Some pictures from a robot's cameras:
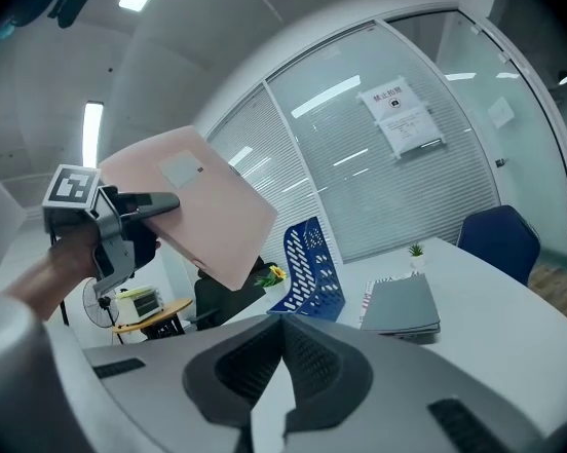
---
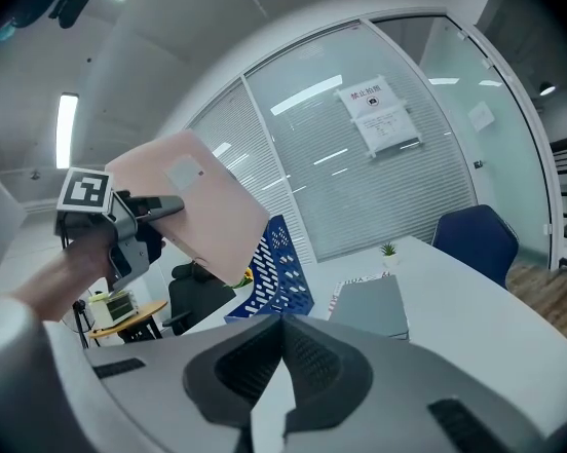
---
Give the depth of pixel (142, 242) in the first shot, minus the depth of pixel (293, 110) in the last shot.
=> -728mm
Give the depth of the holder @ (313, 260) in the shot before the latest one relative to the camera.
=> 397mm
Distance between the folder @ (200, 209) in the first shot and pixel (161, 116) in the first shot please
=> 2915mm
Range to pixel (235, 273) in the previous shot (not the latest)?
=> 273mm
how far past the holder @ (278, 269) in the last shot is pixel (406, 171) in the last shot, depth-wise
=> 338mm
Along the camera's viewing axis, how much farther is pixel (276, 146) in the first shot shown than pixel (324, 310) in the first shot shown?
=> 760mm
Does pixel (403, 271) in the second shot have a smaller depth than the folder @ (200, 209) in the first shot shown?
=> No
